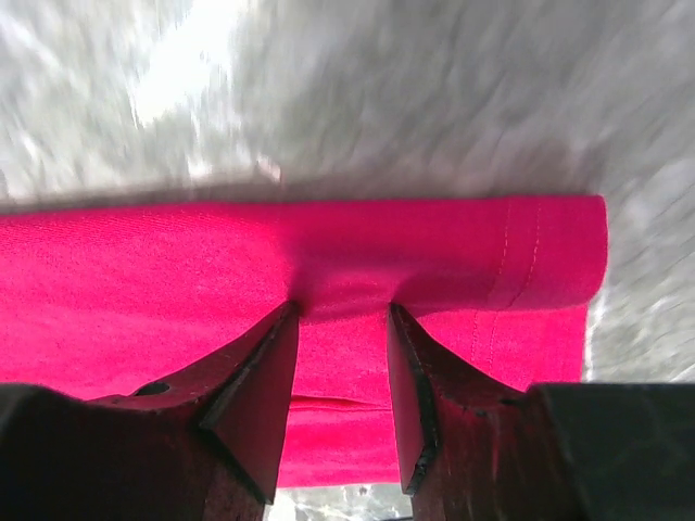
Prompt: Quick one: depth of the spot at pixel (x=621, y=118)? No need to be exact.
Response: 9 cm

Prompt: What's the depth to the spot at pixel (x=417, y=277)? No need to be exact.
Response: 13 cm

Prompt: Any idea how far the spot at pixel (x=327, y=299) is from the spot at pixel (x=621, y=118)? No need to be exact.
Response: 10 cm

Prompt: is the spot at pixel (x=136, y=353) closer than 9 cm to the camera
Reply YES or NO.
Response: NO

Prompt: In terms of depth, which comes first from the camera: the spot at pixel (x=255, y=138) or the spot at pixel (x=327, y=299)?
Response: the spot at pixel (x=255, y=138)

Prompt: Distance of the spot at pixel (x=312, y=461) from camera < 12 cm? Reply YES or NO.
Response: NO

Prompt: Judge whether the spot at pixel (x=109, y=471) lies more than 2.2 cm away from the camera. Reply YES or NO.
Response: YES

